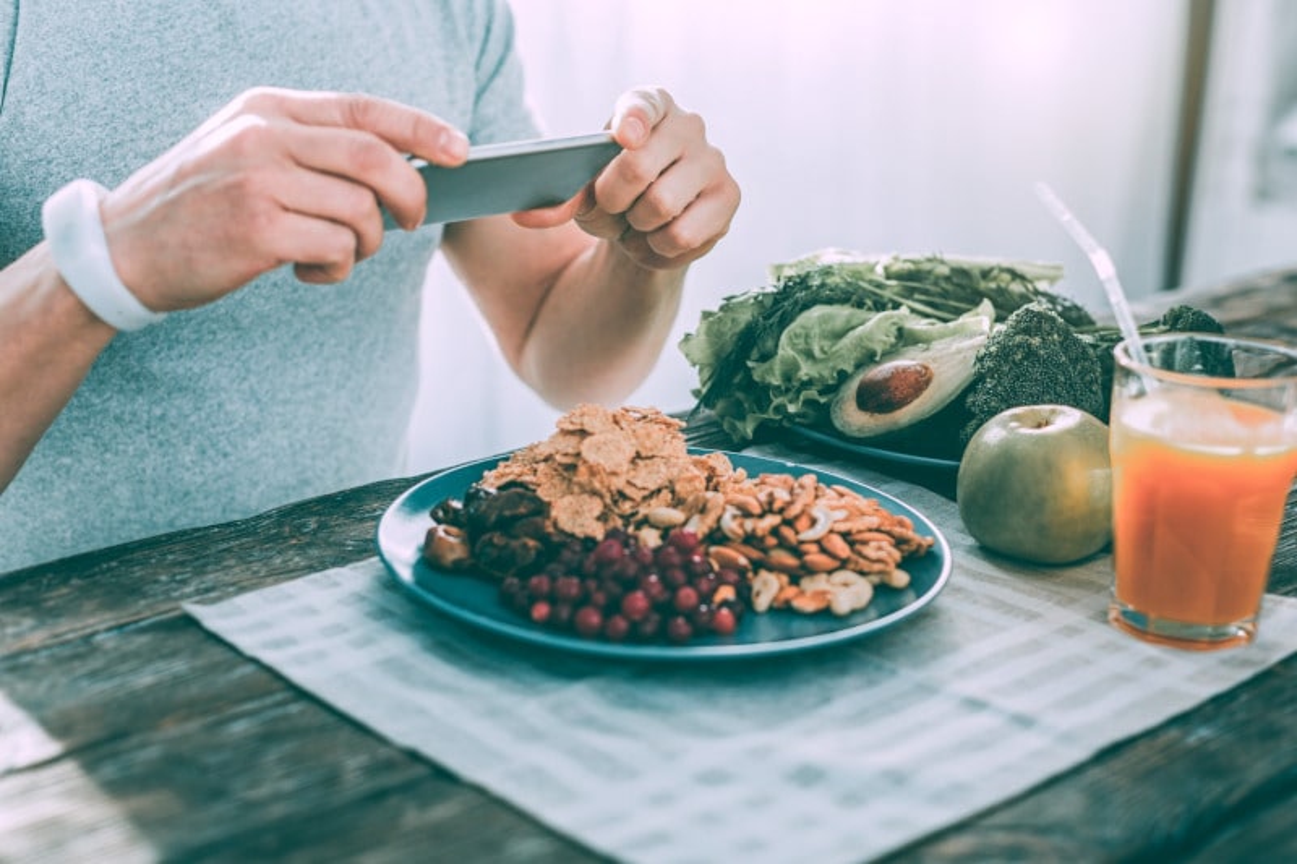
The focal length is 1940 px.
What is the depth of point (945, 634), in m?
0.847
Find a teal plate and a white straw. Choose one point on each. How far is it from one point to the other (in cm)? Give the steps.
Teal plate: pixel (741, 644), depth ≈ 79.9 cm
White straw: pixel (1100, 269), depth ≈ 93.0 cm
Difference in the image plane ≈ 24.3 cm
Depth difference = 93.0 - 79.9 = 13.1 cm
Total distance = sqrt(difference in the image plane^2 + depth difference^2) = sqrt(24.3^2 + 13.1^2) = 27.6 cm
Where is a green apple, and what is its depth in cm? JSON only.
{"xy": [1038, 485], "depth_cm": 91.0}
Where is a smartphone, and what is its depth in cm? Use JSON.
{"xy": [513, 177], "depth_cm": 91.3}
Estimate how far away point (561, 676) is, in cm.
80.7
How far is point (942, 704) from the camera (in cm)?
78.9
